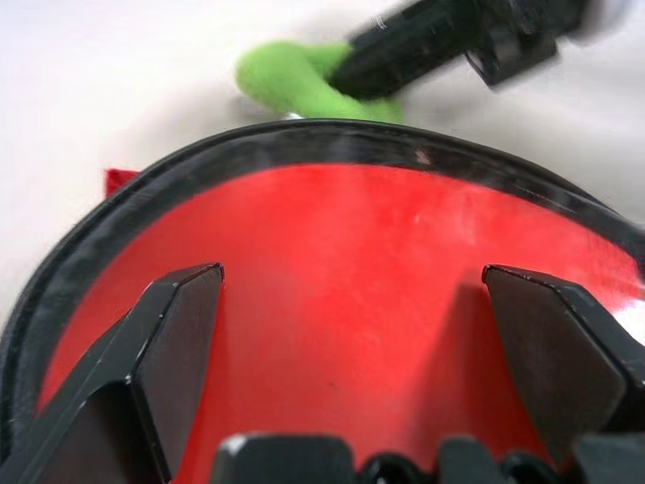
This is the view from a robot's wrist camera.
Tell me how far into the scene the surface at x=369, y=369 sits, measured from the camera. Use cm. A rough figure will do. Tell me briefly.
The surface at x=369, y=369 has a depth from the camera of 10 cm.
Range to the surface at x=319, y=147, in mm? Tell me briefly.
Along the camera's viewing axis, the surface at x=319, y=147 is 142 mm out.
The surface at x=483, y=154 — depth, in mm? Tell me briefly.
The range from the camera to the surface at x=483, y=154 is 152 mm.
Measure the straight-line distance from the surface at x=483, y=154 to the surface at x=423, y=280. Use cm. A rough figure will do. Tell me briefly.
distance from the surface at x=483, y=154 to the surface at x=423, y=280 is roughly 7 cm
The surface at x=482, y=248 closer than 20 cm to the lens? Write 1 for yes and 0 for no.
1
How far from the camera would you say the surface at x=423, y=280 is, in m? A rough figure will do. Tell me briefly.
In camera coordinates, the surface at x=423, y=280 has a depth of 0.12 m.
